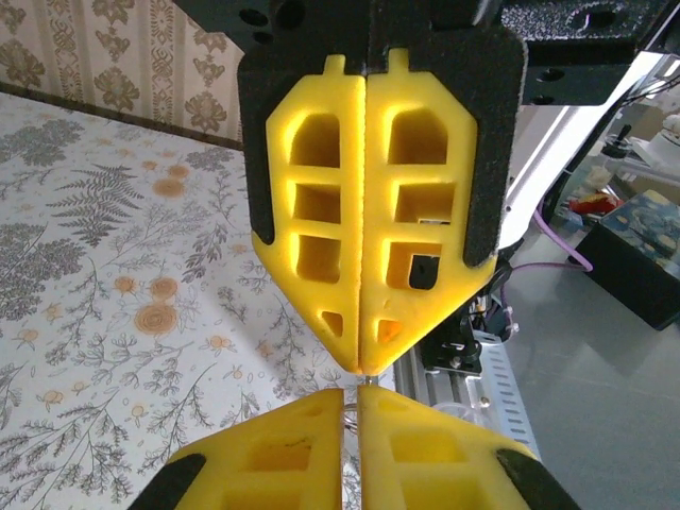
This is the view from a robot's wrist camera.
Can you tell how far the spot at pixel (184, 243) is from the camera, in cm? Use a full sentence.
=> The camera is separated from the spot at pixel (184, 243) by 49.9 cm.
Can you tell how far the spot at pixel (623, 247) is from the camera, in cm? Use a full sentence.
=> The camera is separated from the spot at pixel (623, 247) by 62.9 cm.
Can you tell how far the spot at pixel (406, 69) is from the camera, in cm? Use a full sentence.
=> The camera is separated from the spot at pixel (406, 69) by 7.0 cm.
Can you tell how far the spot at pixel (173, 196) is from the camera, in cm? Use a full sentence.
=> The camera is separated from the spot at pixel (173, 196) by 55.4 cm.
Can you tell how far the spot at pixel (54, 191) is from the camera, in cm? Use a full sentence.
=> The camera is separated from the spot at pixel (54, 191) by 50.0 cm.
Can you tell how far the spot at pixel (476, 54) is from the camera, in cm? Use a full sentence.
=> The camera is separated from the spot at pixel (476, 54) by 6.5 cm.
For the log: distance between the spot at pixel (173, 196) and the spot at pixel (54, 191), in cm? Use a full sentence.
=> The estimated distance from the spot at pixel (54, 191) to the spot at pixel (173, 196) is 13.6 cm.
